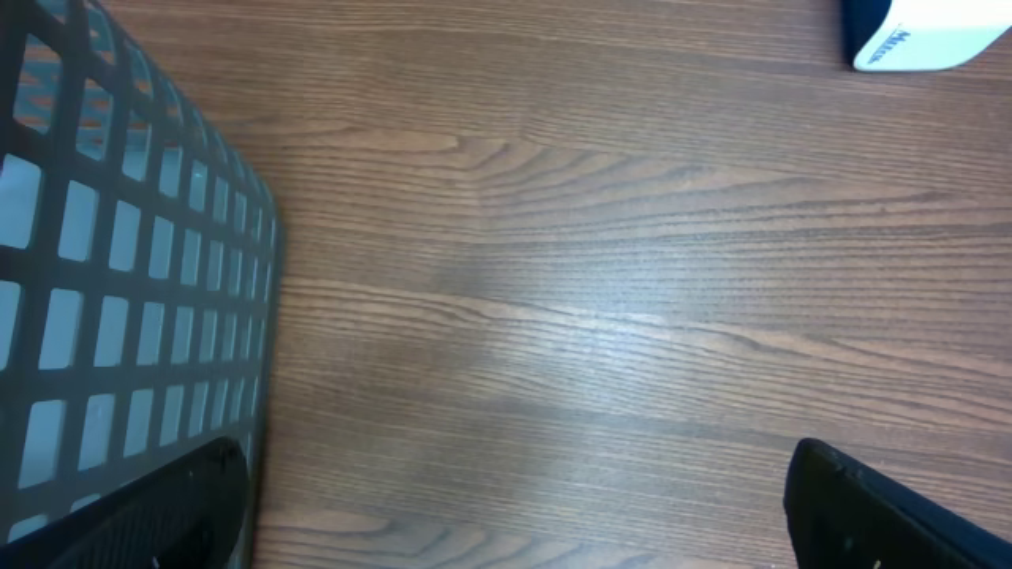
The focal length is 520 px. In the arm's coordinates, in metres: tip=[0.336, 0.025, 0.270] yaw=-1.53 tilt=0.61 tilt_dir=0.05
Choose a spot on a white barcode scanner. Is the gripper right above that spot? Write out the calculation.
White barcode scanner: at (905, 33)
Going straight down, the gripper lands at: (506, 392)
Gap right in the image ~ 0.274 m
Gap up in the image ~ 0.249 m
Image right, in the arm's axes = (cos(yaw), sin(yaw)) = (cos(-1.53), sin(-1.53)) = (0.041, -0.999)
Image up, in the arm's axes = (-sin(yaw), cos(yaw)) = (0.999, 0.041)
Move = gap right * image right + gap up * image up = 0.274 * (0.041, -0.999) + 0.249 * (0.999, 0.041) = (0.260, -0.264) m
Goal = tip + move = (0.336, 0.025) + (0.260, -0.264) = (0.596, -0.239) m
Distance to move = sqrt(0.260**2 + (-0.264)**2) = 0.371 m
Lined up (within 0.02 m)? 0.371 >= 0.02, so no
